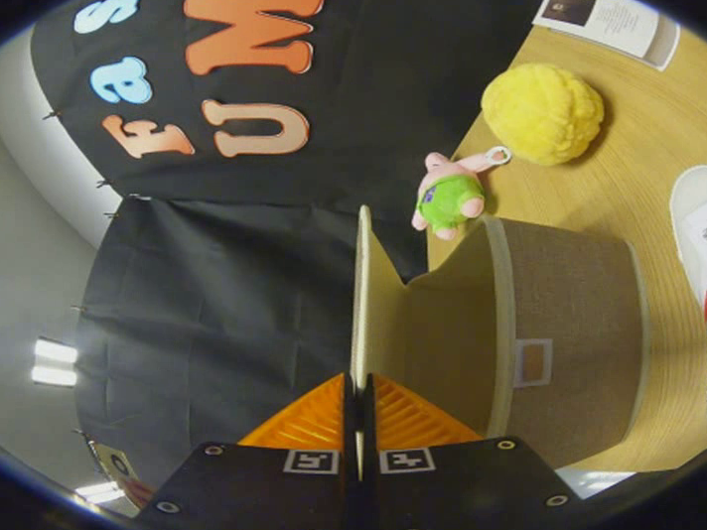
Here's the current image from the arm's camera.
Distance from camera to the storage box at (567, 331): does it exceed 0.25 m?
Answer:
No.
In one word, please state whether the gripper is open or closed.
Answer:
Closed
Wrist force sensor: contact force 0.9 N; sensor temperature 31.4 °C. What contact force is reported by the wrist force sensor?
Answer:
The reported contact force is 0.9 N.
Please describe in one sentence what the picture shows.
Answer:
A gripper with orange fingers is positioned at the raised lid of a beige fabric box, beside a pink and green plush toy and a fluffy yellow object, with a black backdrop bearing decorative letters behind them.
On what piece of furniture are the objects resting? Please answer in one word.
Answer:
Table
